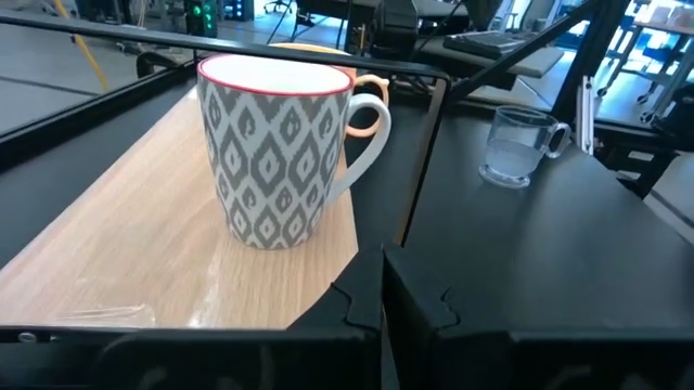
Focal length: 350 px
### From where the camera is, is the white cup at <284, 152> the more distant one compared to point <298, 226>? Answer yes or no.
no

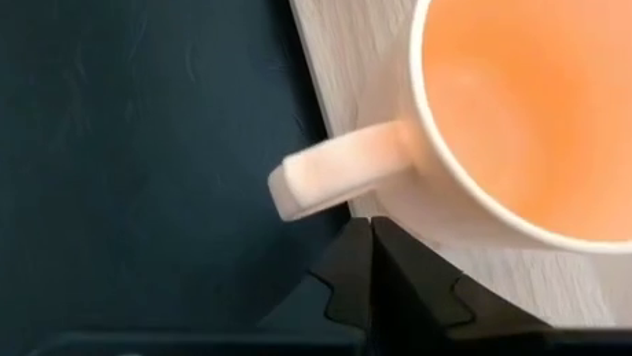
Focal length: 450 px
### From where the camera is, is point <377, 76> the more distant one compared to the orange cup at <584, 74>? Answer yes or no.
yes

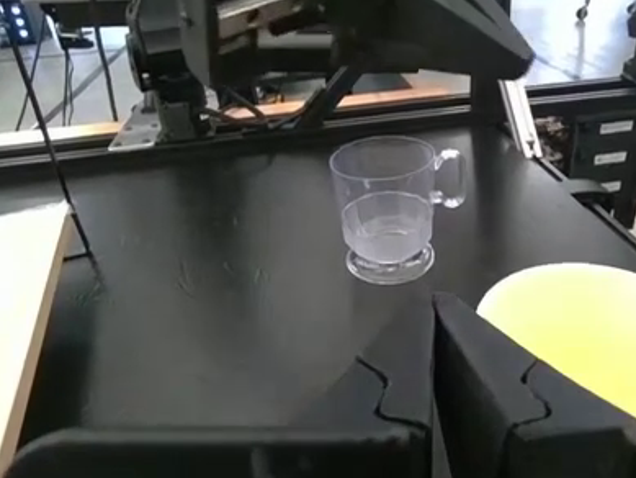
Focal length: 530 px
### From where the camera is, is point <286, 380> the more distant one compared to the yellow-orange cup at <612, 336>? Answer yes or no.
yes

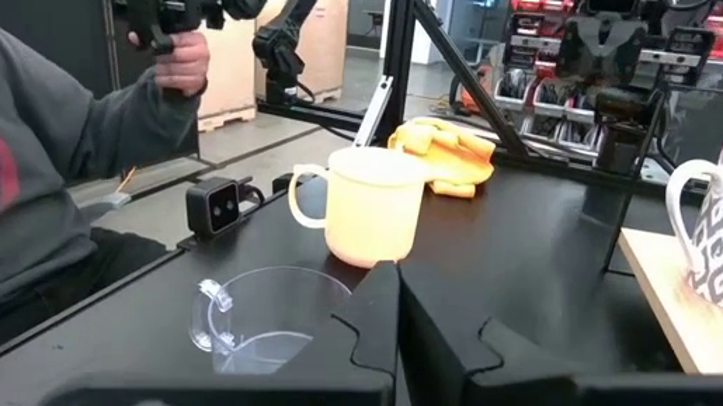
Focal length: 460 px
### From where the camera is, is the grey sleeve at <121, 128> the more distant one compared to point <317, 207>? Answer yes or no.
yes

